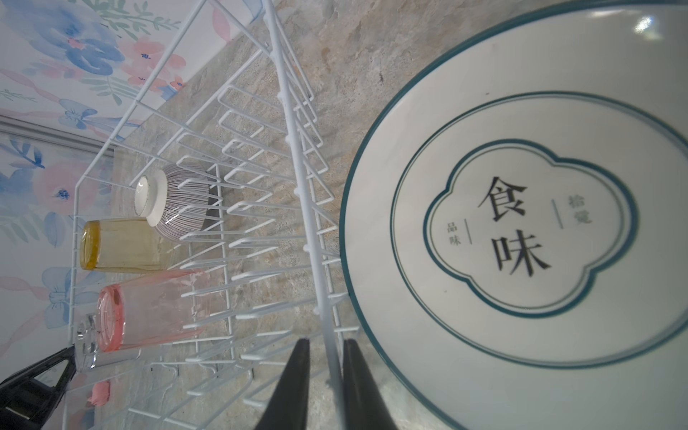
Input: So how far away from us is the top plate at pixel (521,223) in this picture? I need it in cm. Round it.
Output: 13 centimeters
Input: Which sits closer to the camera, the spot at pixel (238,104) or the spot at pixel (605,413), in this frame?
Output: the spot at pixel (605,413)
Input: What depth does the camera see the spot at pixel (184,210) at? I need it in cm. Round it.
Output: 30 centimeters
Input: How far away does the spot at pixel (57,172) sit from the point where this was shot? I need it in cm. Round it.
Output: 65 centimeters
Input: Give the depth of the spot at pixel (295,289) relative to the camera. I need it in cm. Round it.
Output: 25 centimeters
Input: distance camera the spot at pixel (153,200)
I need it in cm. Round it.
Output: 30 centimeters
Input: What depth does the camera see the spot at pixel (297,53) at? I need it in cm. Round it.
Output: 28 centimeters
